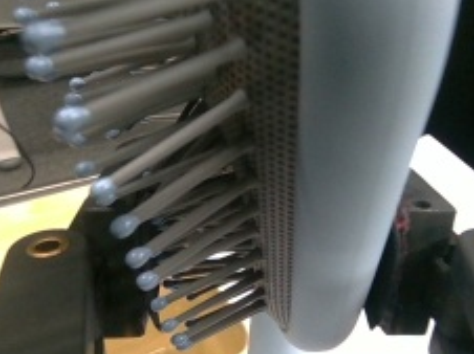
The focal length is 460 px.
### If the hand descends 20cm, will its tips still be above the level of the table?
Yes

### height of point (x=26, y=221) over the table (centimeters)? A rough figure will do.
About 0cm

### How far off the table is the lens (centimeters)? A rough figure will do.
About 32cm

